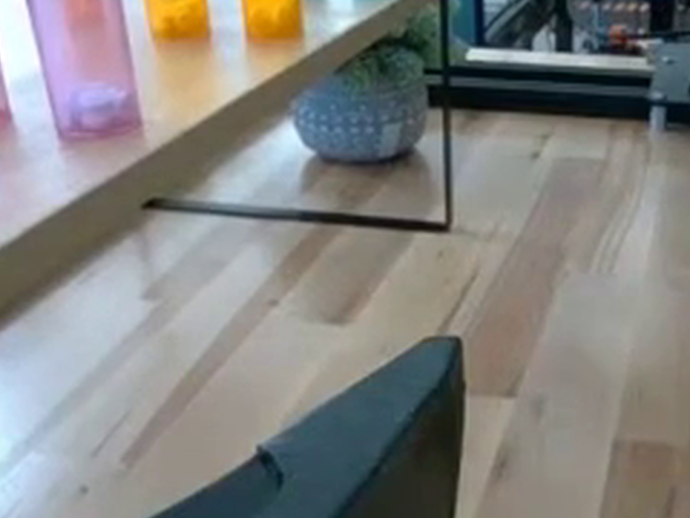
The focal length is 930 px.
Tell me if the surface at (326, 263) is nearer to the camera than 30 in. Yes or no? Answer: Yes
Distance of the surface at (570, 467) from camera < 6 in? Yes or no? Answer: No
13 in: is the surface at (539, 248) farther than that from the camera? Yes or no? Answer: Yes
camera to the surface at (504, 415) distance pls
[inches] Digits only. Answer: 15.0
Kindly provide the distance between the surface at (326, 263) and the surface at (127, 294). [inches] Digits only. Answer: 3.9
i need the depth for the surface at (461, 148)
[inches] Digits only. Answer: 26.1
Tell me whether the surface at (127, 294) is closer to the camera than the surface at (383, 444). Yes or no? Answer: No
